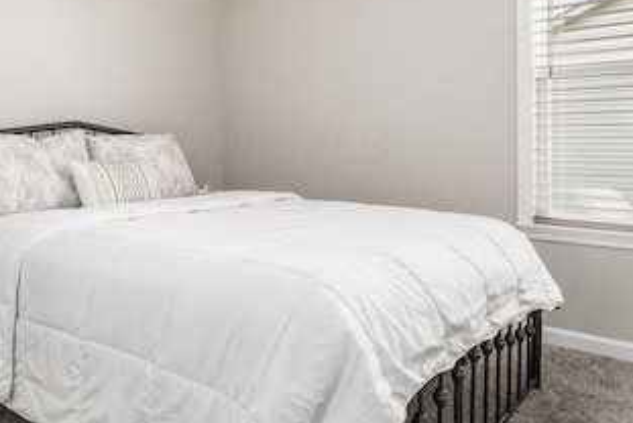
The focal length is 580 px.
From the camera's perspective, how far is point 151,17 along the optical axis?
3.80m

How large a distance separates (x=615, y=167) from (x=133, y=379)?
8.50 feet

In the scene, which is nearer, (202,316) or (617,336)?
(202,316)

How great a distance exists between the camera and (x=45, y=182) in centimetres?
261

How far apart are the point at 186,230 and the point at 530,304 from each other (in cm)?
126

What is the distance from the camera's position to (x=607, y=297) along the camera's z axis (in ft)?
10.3

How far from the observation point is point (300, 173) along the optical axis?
411cm

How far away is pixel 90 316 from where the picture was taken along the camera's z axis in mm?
1684

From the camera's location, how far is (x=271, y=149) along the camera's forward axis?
4.23m

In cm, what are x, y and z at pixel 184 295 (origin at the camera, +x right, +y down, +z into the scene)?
(-35, 21, 150)

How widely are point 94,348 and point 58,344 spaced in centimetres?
19

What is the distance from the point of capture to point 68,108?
333cm

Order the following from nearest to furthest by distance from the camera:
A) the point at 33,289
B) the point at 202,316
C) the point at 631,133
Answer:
1. the point at 202,316
2. the point at 33,289
3. the point at 631,133

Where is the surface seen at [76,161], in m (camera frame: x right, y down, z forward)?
(-1.23, -0.26, 2.81)

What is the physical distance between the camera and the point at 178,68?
4045 millimetres

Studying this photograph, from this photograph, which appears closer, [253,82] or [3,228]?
[3,228]

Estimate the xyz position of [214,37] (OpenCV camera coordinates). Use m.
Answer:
(-0.81, -1.37, 4.35)

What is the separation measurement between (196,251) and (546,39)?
2391 mm

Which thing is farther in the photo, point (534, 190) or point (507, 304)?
point (534, 190)

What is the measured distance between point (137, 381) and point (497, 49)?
2590mm

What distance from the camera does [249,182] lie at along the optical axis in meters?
4.37

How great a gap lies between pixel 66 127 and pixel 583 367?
301 centimetres

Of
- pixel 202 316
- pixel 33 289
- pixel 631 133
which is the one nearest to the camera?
pixel 202 316
